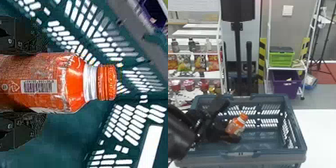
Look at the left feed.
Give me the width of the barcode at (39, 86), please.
1.3 cm
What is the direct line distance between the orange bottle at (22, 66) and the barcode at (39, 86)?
3.1 cm
